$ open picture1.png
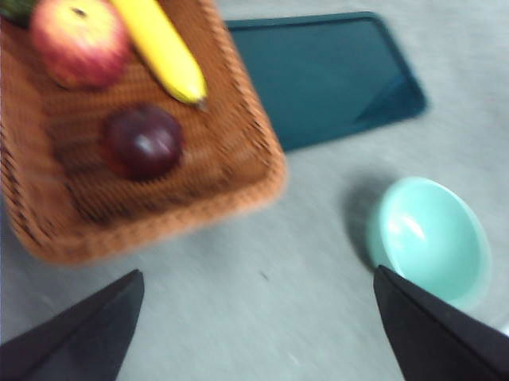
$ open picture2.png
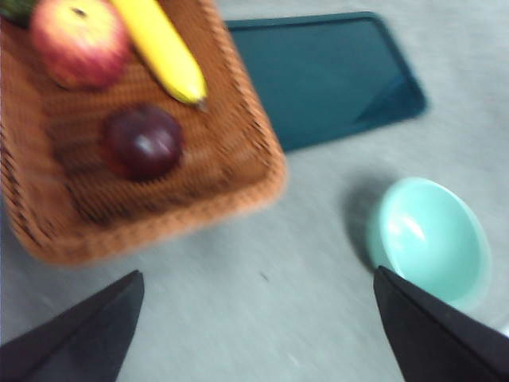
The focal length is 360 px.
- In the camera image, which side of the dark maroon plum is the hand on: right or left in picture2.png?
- right
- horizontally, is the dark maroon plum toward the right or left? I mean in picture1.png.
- left
